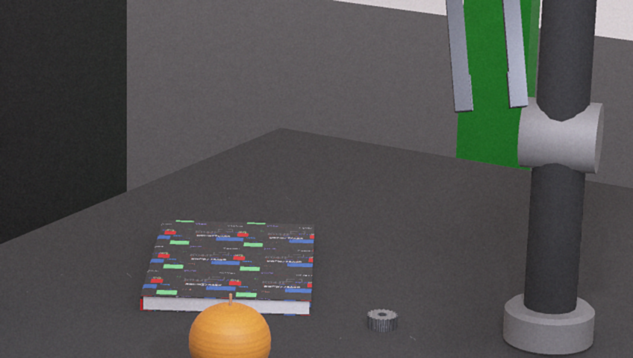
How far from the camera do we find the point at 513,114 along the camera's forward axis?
9.642 ft

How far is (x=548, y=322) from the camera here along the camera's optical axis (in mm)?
1679

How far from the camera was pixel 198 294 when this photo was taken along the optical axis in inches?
69.91

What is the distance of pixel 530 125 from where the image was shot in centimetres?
164.7

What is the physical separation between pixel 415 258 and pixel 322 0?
15.397 ft

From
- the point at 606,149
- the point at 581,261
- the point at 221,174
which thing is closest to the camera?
the point at 581,261

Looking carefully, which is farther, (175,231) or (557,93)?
(175,231)

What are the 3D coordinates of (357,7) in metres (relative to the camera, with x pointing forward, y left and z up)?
(6.472, -0.136, 0.575)

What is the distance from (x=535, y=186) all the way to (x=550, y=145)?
4.7cm

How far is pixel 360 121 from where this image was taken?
502.1 cm

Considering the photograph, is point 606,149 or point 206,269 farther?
point 606,149

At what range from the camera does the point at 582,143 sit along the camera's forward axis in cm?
163.7

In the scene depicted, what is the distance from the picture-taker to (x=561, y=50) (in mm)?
1626

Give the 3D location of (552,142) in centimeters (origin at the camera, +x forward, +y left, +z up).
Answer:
(164.3, -20.1, 3.1)

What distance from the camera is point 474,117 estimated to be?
2.973m

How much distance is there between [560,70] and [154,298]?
43.2cm

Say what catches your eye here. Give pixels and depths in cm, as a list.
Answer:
- book (231,265): 185.5 cm

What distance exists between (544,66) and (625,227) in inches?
18.27
